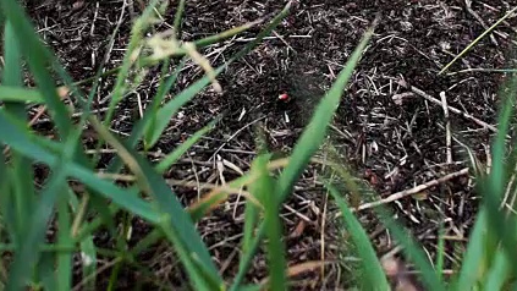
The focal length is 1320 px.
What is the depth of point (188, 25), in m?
0.974
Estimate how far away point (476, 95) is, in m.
0.927
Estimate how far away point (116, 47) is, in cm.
95.0
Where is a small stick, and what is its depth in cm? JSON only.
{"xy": [412, 191], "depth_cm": 82.6}
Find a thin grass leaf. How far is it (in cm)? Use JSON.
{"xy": [16, 139], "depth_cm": 62.5}
